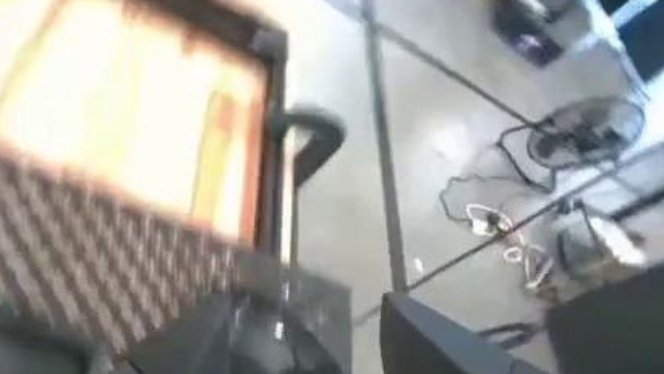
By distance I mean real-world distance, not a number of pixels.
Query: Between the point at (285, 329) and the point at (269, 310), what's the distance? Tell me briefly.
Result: Roughly 1.2 centimeters.
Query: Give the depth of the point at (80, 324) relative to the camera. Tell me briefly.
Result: Approximately 21.4 centimeters.
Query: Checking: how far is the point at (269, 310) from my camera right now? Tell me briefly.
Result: 25.3 centimeters from the camera.
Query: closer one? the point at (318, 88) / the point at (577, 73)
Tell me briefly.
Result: I'd say the point at (318, 88).
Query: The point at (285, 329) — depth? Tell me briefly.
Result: Somewhere near 24.9 centimeters.
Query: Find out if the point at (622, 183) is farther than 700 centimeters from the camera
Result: no
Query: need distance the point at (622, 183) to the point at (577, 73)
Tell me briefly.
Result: ~121.9 centimeters
